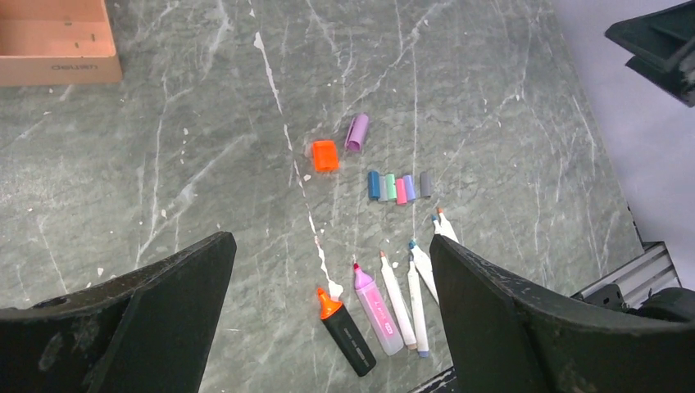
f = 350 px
please estimate depth for pixel 156,121
a) 335 mm
b) 679 mm
a)
For this image, determine the depth of pixel 57,114.
a) 302 mm
b) 174 mm
a)
camera distance: pixel 19,300 less than pixel 487,160?
a) No
b) Yes
b)
Which one is more distant from the lens: pixel 475,119 or pixel 384,238?
a) pixel 384,238
b) pixel 475,119
b)
What is the distance between the camera and pixel 637,48?
a) 346 mm
b) 160 mm
a)
